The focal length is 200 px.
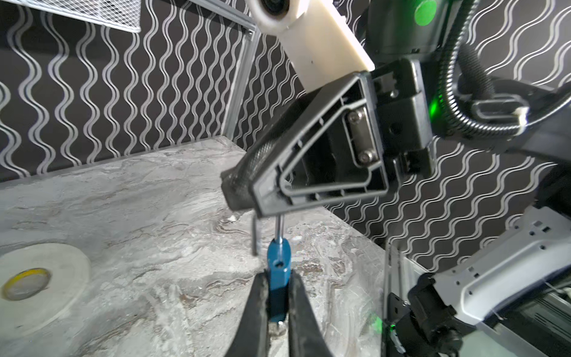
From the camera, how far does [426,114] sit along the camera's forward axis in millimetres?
117

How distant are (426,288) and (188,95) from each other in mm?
751

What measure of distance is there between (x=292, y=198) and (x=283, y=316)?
46 millimetres

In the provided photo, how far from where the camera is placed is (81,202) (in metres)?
0.389

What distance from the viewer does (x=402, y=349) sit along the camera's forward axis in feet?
1.349

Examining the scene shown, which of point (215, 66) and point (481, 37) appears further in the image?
point (215, 66)

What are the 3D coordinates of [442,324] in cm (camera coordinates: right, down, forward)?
(25.1, 21.7, 34.4)

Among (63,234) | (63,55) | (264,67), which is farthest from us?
(264,67)

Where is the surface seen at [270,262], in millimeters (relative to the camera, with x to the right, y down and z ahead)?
(-7, 34, 91)

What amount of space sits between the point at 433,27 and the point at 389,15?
3.0 cm

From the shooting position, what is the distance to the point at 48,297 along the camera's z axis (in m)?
0.270

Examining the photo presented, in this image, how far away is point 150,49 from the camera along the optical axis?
0.474 meters

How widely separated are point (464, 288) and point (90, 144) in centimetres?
79.4

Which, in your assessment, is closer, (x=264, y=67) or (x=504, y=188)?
(x=504, y=188)

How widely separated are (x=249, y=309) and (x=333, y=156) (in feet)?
0.280

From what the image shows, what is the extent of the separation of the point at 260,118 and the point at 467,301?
2.358 feet

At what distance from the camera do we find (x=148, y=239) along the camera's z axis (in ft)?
1.278

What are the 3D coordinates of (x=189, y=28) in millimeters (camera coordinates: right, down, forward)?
(-257, -378, 522)

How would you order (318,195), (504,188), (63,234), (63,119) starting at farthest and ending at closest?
(504,188), (63,119), (63,234), (318,195)

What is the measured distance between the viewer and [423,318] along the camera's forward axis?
369 millimetres

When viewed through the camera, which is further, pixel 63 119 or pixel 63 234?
pixel 63 119

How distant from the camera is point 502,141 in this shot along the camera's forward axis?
17.7 centimetres

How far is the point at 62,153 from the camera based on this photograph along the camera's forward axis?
1.427ft
